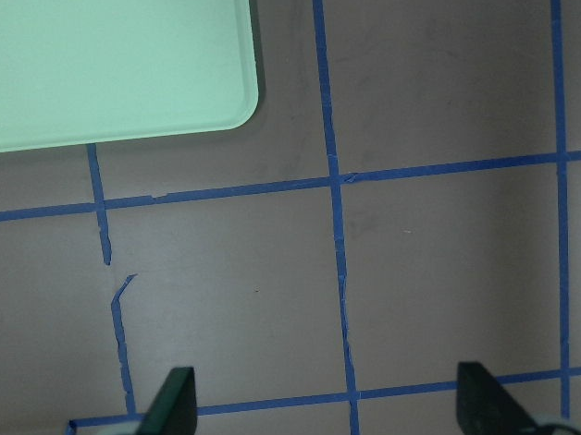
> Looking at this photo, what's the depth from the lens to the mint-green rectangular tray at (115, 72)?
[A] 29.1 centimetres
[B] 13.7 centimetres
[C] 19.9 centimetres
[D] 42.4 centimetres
[D]
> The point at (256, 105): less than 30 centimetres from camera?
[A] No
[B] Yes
[A]
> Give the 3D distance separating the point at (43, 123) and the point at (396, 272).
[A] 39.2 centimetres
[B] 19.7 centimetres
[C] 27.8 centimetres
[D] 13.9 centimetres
[A]
